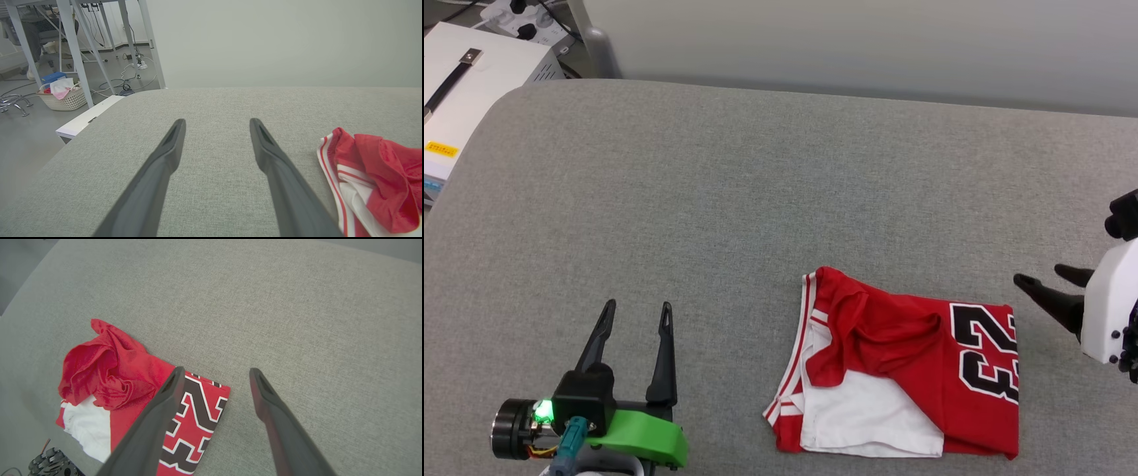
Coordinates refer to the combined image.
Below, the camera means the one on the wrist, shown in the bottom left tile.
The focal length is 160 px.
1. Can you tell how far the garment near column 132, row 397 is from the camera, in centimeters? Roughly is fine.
~19 centimeters
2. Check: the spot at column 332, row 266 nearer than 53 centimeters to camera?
yes
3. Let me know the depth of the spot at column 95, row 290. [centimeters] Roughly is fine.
~30 centimeters
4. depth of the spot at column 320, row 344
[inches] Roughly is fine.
~8 inches
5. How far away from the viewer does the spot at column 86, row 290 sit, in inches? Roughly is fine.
~12 inches
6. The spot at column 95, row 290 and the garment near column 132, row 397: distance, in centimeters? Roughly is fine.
~25 centimeters
